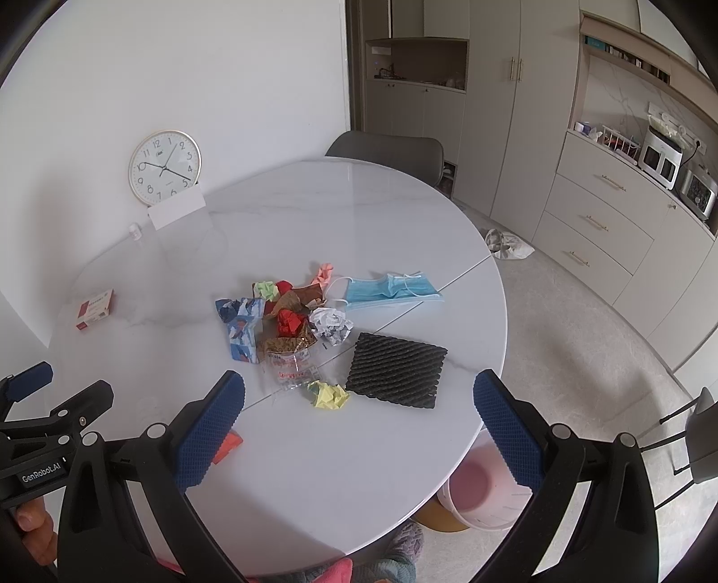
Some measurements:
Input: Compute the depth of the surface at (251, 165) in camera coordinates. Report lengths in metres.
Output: Maybe 0.867m.
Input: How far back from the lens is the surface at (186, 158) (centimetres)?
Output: 67.0cm.
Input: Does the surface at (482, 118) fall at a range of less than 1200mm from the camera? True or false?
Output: False.
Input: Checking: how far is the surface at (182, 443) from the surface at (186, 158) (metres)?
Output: It's about 0.912m.
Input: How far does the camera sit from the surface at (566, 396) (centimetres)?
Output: The surface at (566, 396) sits about 100.3cm away.
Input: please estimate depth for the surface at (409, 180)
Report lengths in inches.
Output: The surface at (409, 180) sits about 31.8in away.
